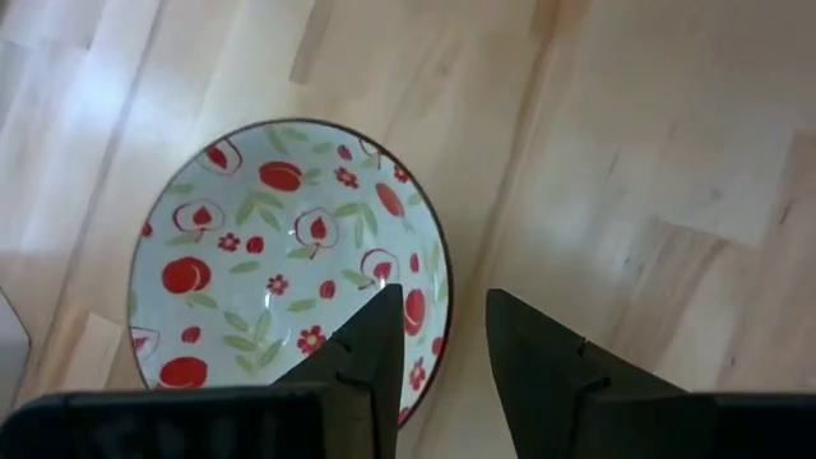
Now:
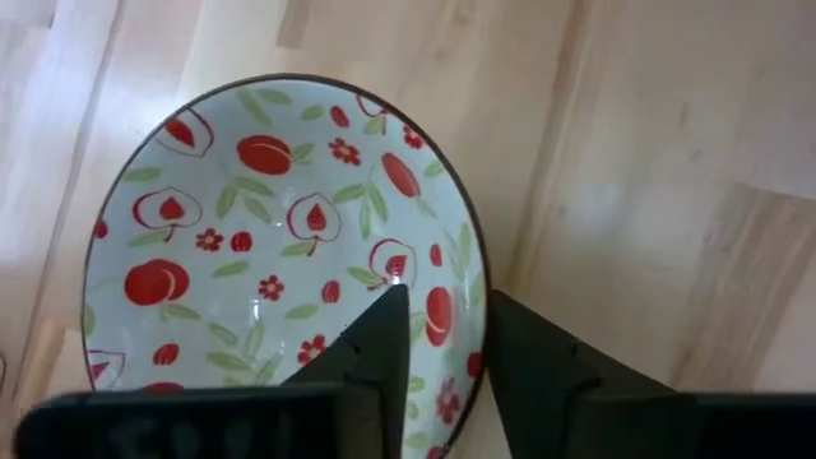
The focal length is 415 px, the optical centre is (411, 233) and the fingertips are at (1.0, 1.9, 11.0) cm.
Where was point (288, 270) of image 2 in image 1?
[293, 270]
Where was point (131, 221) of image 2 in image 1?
[171, 225]
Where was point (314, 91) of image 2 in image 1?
[326, 133]
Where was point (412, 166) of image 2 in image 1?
[399, 194]
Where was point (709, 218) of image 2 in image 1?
[630, 242]
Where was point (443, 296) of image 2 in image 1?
[418, 296]
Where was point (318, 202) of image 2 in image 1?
[320, 215]
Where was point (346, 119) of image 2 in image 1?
[349, 154]
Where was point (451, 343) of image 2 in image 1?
[423, 332]
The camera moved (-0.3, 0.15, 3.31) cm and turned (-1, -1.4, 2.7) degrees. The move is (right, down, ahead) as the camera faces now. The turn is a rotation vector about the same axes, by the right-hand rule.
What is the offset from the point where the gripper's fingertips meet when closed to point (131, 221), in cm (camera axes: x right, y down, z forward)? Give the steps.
Same point in image 1: (171, 225)
Lens distortion: small
With the camera's turn undone = (171, 225) rotated by (1, 1.4, -2.7) degrees = (184, 229)
Shift in x = 184 - 131 = 53 px
Pixels from centre = 184 - 411 = -227 px
Depth = (focal length × move right - pixels from centre × move ahead) / shift = (415 × (-0.3) - (-227) × 3.31) / 53 = (-124.5 - (-751.37)) / 53 = 626.87 / 53 = 11.8 cm
Right of the camera ≈ -8.1 cm
Down from the camera ≈ -0.4 cm
Offset = (right, down, depth) - fingertips = (-8.1, -0.4, 11.8) - (1.0, 1.9, 11.0) = (-9.1, -2.3, 0.8) cm
Between the fingers? no
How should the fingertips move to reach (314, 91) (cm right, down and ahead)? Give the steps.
Same point in image 1: (326, 133)
Lens distortion: small
With the camera's turn undone = (326, 133) rotated by (1, 1.4, -2.7) degrees = (331, 130)
Shift in y = 130 - 91 = 39 px
Pixels from centre = 130 - 233 = -103 px
Depth = (focal length × move down - pixels from centre × move ahead) / shift = (415 × 0.15 - (-103) × 3.31) / 39 = (62.25 - (-340.93)) / 39 = 403.18 / 39 = 10.3 cm
Right of the camera = (x - centre x) × depth / focal length = (314 - 411) × 10.3 / 415 = -2.4 cm
Down from the camera = (y - centre y) × depth / focal length = (91 - 233) × 10.3 / 415 = -3.5 cm
Offset = (right, down, depth) - fingertips = (-2.4, -3.5, 10.3) - (1.0, 1.9, 11.0) = (-3.4, -5.4, -0.7) cm
Between the fingers? no
